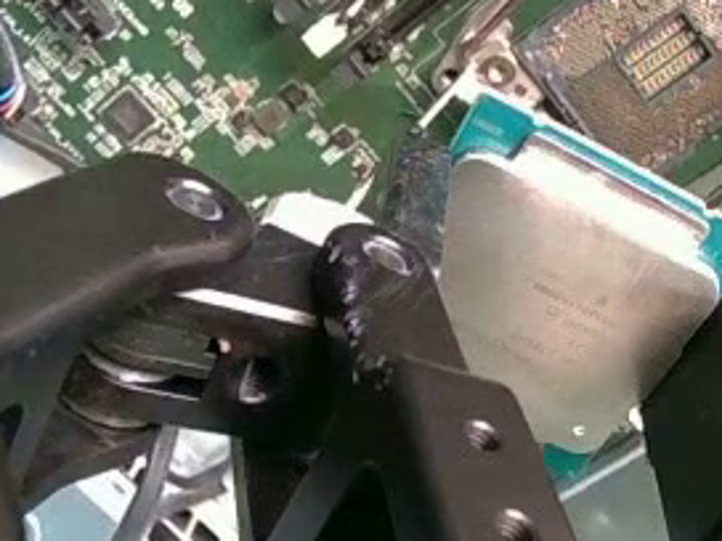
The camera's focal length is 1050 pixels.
Tell me the distance between the camera and the surface at (611, 181).
a) 4.3 cm b) 7.8 cm c) 14.3 cm d) 2.3 cm
c
What depth does the camera see the surface at (176, 221) at?
a) 18.3 cm b) 10.4 cm
b
what is distance of the surface at (234, 377) to the camera
a) 11.2 cm b) 5.8 cm
a
Tell me the distance between the camera and the surface at (322, 54).
a) 14.5 cm b) 25.8 cm
b
Can you estimate how far the surface at (611, 181) is from the surface at (234, 377)?
a) 3.3 cm b) 11.4 cm c) 21.2 cm d) 6.1 cm
d
What's the distance from my viewpoint to the surface at (457, 430)?
a) 4.7 cm b) 1.4 cm c) 2.6 cm d) 8.5 cm
d
